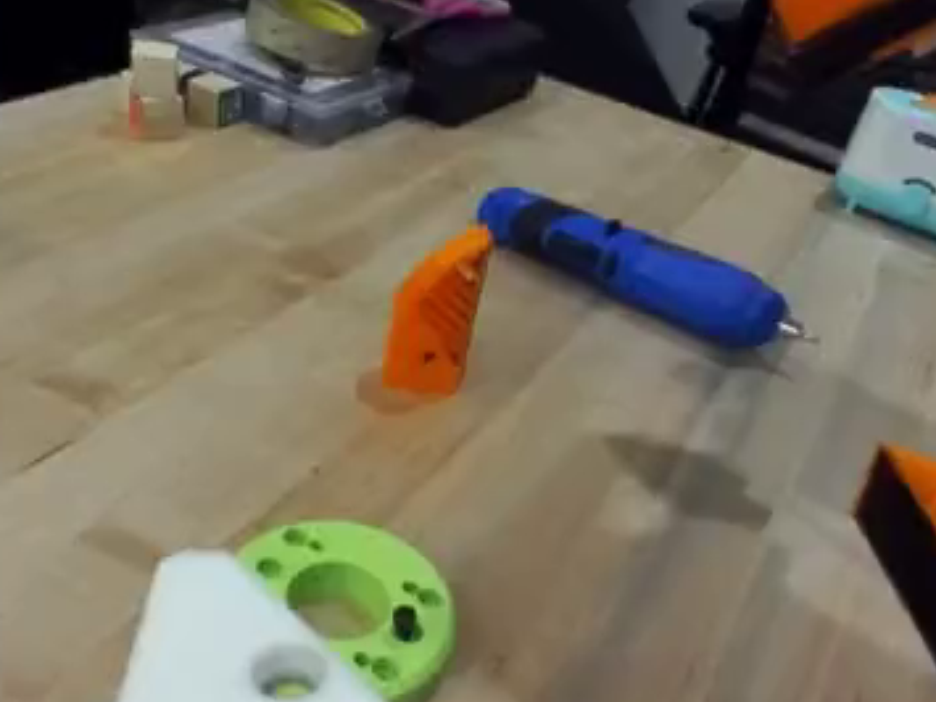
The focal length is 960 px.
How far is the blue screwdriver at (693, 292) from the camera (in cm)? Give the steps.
True size ≈ 22.3 cm
Edge pixels: (478, 211), (811, 336)
Size in the image = √((811 - 478)² + (336 - 211)²) = 356 px
Depth = focal length × true size / size in the image = 960 × 22.3 / 356 = 60.1 cm
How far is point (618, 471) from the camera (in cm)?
47.1
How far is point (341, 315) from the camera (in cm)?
54.1
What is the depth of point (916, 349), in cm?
63.0
